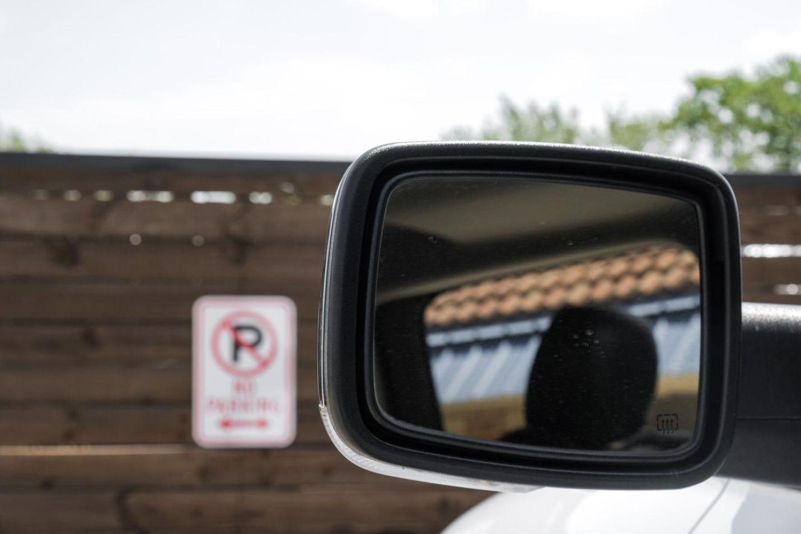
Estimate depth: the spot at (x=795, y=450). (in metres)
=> Depth: 0.905m.
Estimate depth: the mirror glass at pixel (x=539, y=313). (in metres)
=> Depth: 0.910m.
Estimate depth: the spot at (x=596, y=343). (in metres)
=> Depth: 0.870m.
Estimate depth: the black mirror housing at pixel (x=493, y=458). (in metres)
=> Depth: 0.851m.
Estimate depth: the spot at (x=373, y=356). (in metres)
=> Depth: 0.850m.
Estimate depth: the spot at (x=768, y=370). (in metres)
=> Depth: 0.908m.
